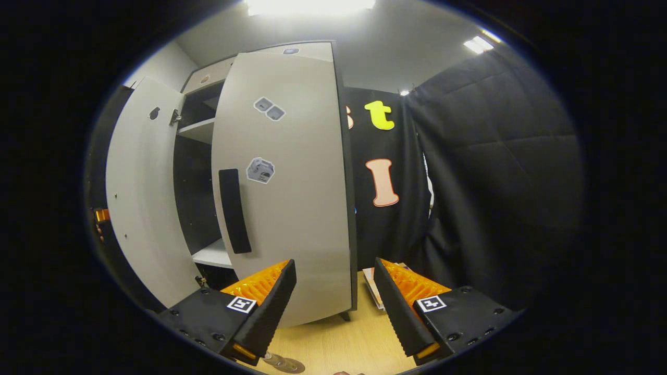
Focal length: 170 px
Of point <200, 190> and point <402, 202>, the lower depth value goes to point <200, 190>.
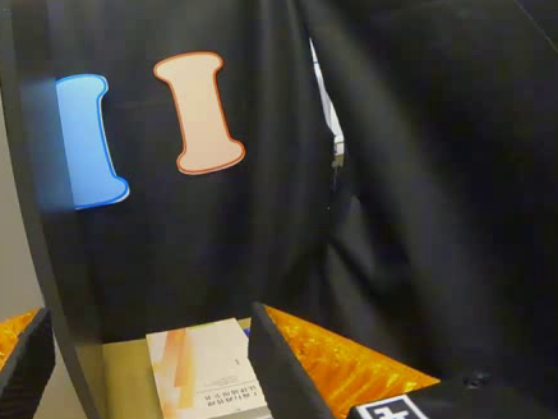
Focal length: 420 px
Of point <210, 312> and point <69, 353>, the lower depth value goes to point <69, 353>.
